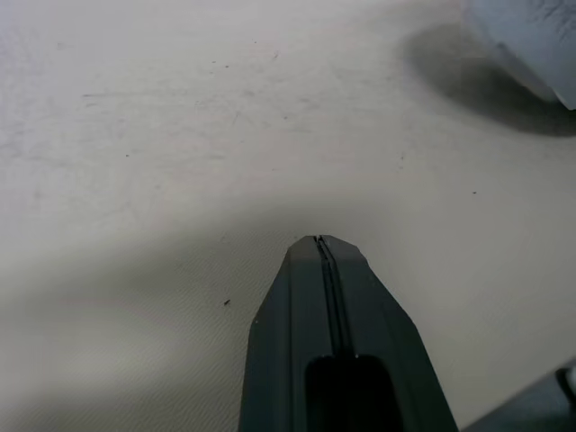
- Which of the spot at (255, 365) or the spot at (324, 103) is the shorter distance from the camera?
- The spot at (255, 365)
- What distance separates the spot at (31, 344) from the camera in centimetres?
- 8.6 cm
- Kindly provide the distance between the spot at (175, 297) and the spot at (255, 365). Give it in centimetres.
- 4.0 cm
